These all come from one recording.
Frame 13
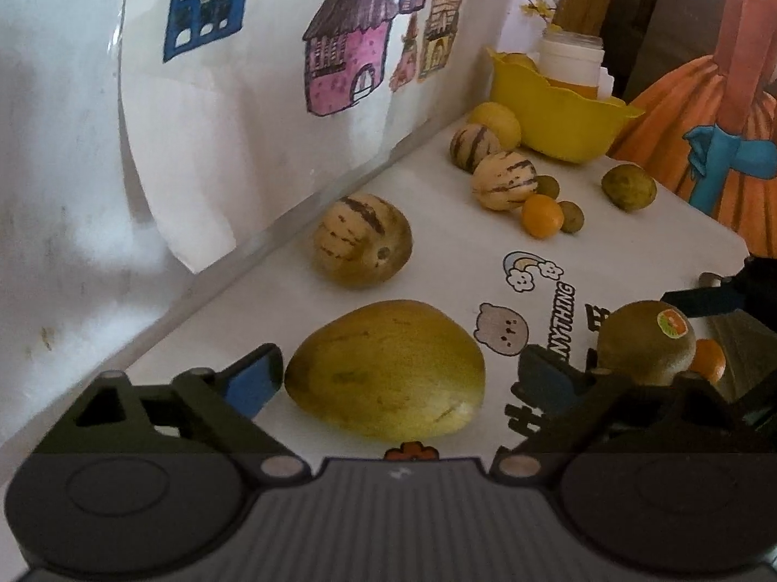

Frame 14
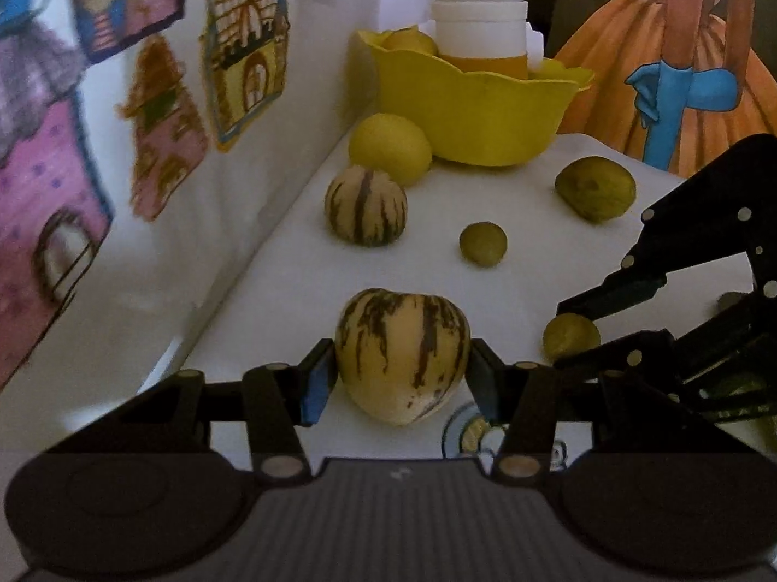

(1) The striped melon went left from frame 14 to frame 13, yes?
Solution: no
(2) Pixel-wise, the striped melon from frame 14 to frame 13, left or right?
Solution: right
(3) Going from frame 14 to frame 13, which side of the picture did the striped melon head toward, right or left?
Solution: right
